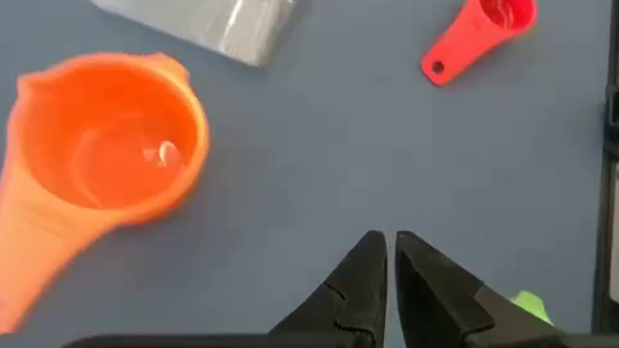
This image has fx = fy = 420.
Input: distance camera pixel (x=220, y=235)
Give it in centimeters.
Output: 27.3 cm
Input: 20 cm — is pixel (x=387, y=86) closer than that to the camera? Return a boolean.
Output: false
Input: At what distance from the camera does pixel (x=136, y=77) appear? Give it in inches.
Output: 9.3 in
